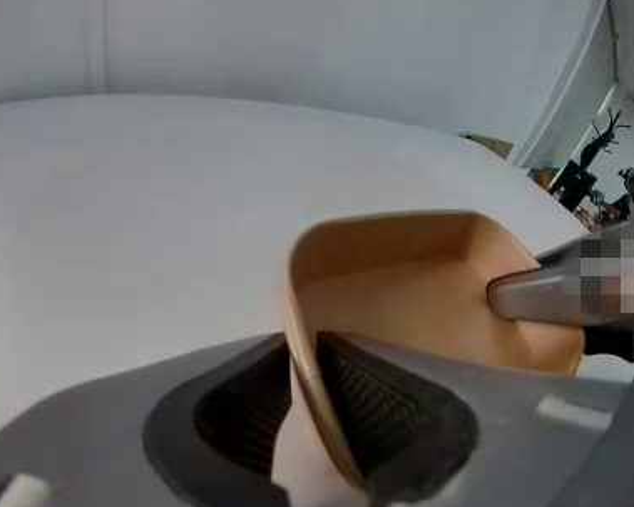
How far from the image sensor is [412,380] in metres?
0.068

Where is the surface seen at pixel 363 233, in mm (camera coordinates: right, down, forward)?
(26, -11, 138)

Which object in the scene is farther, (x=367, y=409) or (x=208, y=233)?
(x=208, y=233)

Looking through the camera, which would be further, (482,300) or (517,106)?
(517,106)

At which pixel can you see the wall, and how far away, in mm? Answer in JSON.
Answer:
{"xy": [306, 365], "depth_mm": 96}

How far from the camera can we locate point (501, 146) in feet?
3.321

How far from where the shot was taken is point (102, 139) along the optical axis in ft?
0.653

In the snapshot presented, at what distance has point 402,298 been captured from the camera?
0.154m

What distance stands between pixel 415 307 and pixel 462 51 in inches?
30.04

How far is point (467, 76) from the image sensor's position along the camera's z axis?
23.11 inches

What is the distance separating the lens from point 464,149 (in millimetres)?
500

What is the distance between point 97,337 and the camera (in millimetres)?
113

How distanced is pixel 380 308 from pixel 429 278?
0.136 ft

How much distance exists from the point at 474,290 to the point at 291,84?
460 mm

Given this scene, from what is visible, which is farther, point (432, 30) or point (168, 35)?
point (432, 30)

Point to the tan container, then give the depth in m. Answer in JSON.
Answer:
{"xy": [424, 281], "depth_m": 0.160}

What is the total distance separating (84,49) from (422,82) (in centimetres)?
72.9

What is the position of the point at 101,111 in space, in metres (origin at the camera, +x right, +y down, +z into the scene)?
(-0.282, -0.175, 0.227)

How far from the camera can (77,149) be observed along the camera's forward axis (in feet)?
0.589
